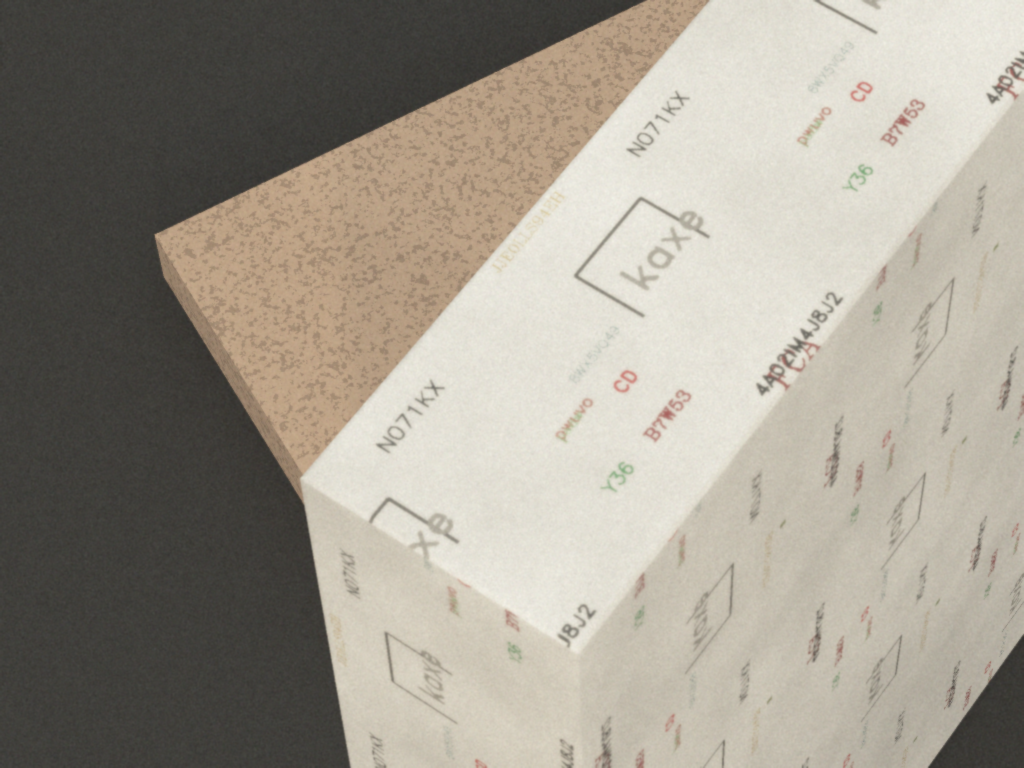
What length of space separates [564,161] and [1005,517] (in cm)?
20.5

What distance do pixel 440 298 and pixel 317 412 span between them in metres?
0.048

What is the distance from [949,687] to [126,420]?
0.788 feet

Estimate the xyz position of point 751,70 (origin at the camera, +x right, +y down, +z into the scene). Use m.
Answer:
(0.042, -0.055, 0.595)

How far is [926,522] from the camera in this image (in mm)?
705

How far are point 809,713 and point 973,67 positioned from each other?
0.550 feet

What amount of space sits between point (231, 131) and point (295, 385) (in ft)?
0.343

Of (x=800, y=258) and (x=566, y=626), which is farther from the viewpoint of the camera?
(x=800, y=258)

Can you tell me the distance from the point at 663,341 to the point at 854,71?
0.215ft

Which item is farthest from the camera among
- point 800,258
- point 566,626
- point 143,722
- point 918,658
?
point 143,722

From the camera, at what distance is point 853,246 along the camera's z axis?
575mm

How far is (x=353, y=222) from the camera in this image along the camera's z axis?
91.9 cm

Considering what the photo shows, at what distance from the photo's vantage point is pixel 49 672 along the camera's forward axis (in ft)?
2.877

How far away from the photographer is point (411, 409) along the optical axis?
561 millimetres

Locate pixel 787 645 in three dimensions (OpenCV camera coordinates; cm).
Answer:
(5.4, 5.1, 65.6)

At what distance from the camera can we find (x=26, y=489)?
90.5cm

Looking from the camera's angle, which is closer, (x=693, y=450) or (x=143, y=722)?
(x=693, y=450)

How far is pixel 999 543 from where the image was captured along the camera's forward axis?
2.571 feet

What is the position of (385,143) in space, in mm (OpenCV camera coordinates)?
(-35, -67, 933)

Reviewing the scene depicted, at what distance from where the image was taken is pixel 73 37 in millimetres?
984

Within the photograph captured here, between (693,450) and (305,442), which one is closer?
(693,450)

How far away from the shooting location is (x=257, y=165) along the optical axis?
3.143ft

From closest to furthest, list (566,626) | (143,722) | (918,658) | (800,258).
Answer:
(566,626)
(800,258)
(918,658)
(143,722)
